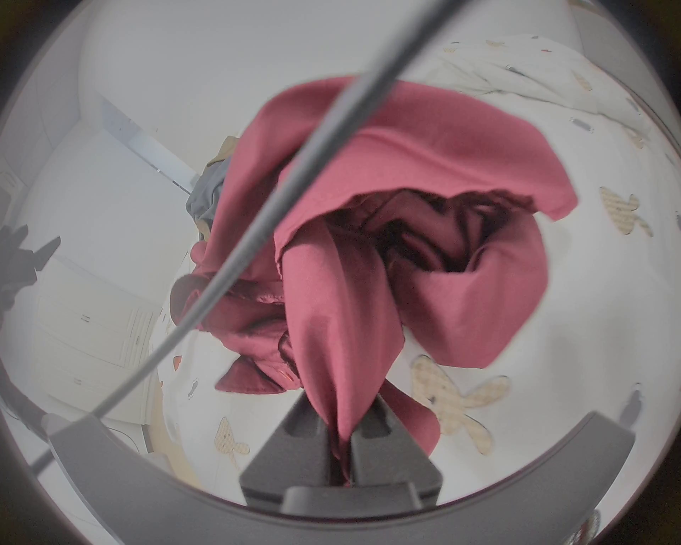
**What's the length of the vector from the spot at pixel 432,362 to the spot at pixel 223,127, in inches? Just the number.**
64.9

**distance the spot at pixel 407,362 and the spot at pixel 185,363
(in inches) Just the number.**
18.1

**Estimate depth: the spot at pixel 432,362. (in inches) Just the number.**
4.6

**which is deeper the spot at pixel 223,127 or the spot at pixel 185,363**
spot at pixel 223,127

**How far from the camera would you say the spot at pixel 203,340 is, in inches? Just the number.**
12.0

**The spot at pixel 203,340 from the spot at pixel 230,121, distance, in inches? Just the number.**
54.6

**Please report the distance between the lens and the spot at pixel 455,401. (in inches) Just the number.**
3.8

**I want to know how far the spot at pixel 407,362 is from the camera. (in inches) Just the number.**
5.0

